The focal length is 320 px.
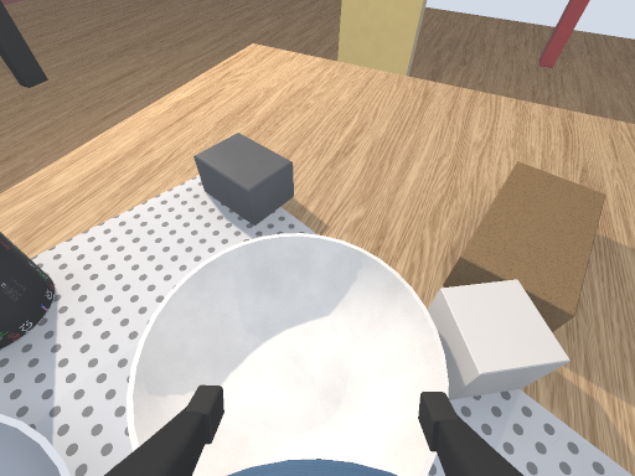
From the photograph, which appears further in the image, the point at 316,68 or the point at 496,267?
the point at 316,68

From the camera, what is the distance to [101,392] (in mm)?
211

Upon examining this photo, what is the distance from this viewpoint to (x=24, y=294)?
8.73 inches

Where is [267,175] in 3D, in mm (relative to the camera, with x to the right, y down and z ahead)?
(-45, -57, 289)

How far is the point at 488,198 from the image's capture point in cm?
34.8

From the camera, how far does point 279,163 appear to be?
301 millimetres

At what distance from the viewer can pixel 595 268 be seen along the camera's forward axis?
29.1 cm

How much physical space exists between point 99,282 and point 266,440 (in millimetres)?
187

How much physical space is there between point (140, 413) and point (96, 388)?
7.3cm

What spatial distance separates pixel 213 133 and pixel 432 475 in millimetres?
411

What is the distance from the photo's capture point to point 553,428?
0.20 meters

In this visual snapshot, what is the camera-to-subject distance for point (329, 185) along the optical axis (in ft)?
1.17

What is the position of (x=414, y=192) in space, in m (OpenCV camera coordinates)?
(0.107, -0.050, 0.352)

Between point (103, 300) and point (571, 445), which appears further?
point (103, 300)

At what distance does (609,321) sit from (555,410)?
0.329ft

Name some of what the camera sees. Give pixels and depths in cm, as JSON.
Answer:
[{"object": "block", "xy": [492, 339], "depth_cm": 18.5}, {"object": "box", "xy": [535, 241], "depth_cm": 25.4}, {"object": "bowl", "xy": [293, 357], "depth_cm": 22.5}]

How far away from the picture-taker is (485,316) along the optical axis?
19.4 centimetres

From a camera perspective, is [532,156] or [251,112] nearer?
[532,156]
